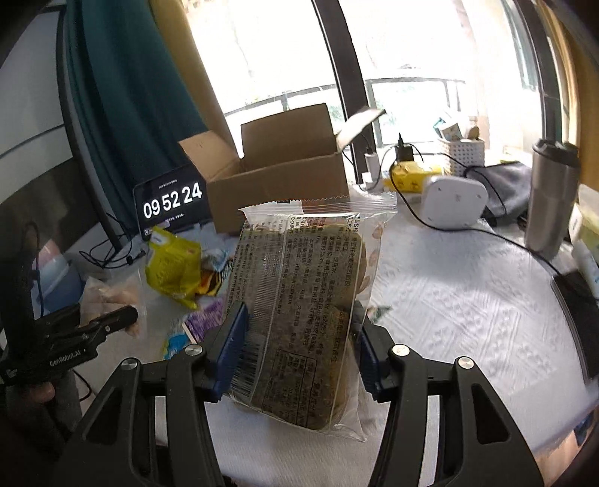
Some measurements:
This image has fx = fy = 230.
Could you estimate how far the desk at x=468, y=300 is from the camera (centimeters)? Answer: 21.0cm
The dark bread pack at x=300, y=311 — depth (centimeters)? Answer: 9.9cm
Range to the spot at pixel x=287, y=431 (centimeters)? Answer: 15.5cm
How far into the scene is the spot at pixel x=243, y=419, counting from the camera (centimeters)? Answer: 17.0cm
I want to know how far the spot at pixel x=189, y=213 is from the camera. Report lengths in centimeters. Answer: 58.3cm
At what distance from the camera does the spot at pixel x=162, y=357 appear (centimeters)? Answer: 25.0cm
